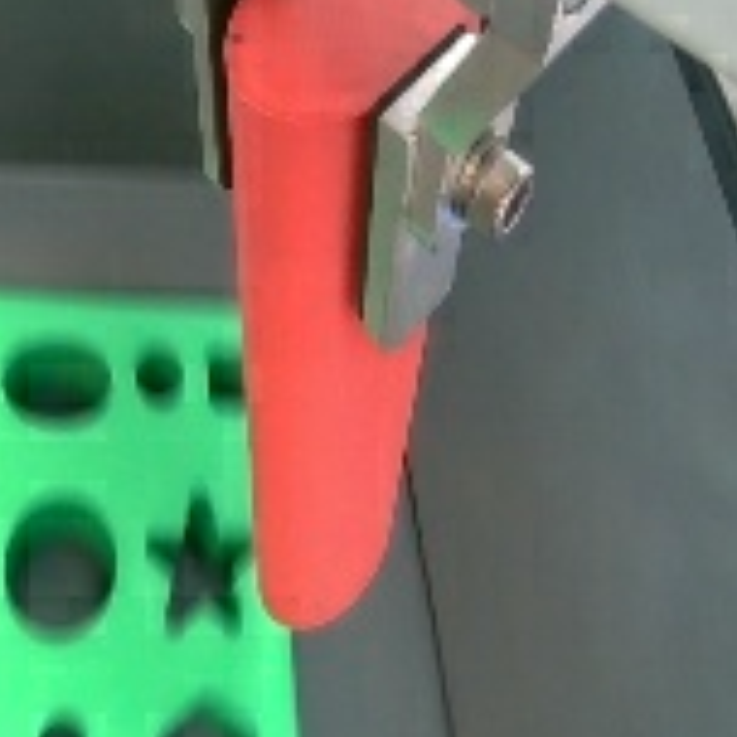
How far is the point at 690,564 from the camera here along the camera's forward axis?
0.40 m

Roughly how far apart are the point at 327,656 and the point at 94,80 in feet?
0.96

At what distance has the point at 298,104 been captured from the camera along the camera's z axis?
11.5cm

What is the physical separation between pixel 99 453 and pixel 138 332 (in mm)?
57

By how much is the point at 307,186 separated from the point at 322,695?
0.34m

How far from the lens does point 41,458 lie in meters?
0.36

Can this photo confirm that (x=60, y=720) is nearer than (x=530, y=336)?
Yes

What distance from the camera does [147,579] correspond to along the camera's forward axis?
0.36m

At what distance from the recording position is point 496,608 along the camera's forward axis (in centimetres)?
44.0

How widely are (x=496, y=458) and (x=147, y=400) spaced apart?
0.679ft

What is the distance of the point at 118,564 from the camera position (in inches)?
14.04

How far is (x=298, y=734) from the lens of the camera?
0.41 m

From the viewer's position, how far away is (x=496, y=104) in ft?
0.36

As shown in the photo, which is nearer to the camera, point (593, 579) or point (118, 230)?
point (593, 579)

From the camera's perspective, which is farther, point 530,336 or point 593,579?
point 530,336

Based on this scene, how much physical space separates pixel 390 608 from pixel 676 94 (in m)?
0.28

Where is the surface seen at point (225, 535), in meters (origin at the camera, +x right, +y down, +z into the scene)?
(-0.074, 0.065, 0.385)

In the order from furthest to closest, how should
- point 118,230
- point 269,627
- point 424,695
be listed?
point 118,230 → point 424,695 → point 269,627

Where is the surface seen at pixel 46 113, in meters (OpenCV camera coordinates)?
(-0.199, -0.118, 0.446)

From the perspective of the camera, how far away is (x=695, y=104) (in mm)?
446

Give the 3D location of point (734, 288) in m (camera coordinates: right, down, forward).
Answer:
(0.190, -0.031, 0.415)

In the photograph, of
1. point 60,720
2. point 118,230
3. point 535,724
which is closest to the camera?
point 60,720

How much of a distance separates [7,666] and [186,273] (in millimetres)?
219
